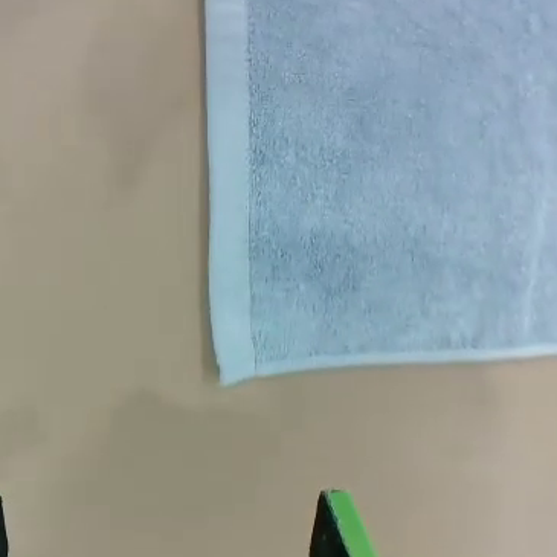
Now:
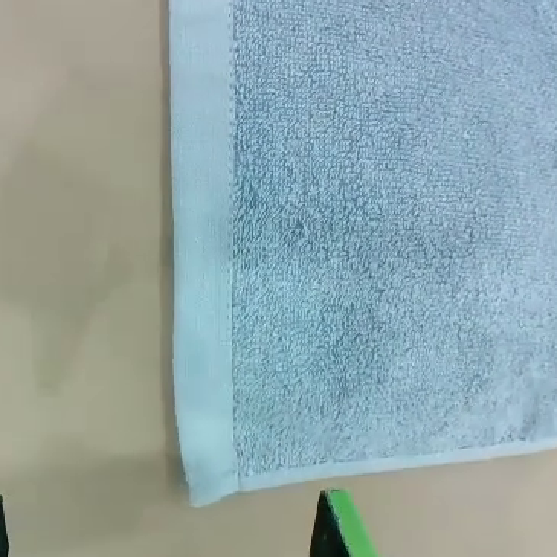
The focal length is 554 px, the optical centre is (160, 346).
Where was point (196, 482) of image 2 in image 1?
[224, 365]
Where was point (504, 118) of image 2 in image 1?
[438, 103]
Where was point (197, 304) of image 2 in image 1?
[225, 230]
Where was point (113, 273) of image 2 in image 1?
[168, 207]
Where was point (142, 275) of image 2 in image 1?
[188, 209]
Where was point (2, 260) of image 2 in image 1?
[91, 197]
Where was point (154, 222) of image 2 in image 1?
[196, 172]
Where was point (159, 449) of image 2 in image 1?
[197, 338]
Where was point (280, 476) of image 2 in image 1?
[285, 363]
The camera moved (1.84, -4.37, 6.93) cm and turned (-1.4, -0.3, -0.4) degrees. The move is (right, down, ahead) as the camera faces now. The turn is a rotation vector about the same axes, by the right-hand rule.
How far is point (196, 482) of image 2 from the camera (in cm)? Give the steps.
In image 1: (224, 365)
Lens distortion: small
Corrected for the turn = (224, 365) rotated by (1.4, 0.3, 0.4) degrees = (227, 352)
Shift in y = 352 - 482 = -130 px
Pixels from centre = 352 - 346 = 6 px
Depth = (focal length * move down - pixels from centre * move ahead) / shift = (554 * (-4.37) - 6 * 6.93) / (-130) = (-2420.98 - 41.58) / (-130) = -2462.56 / (-130) = 18.9 cm
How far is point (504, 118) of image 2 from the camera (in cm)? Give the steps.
In image 1: (438, 103)
Lens distortion: too large to triangulate
Depth by eye ≈ 14.9 cm
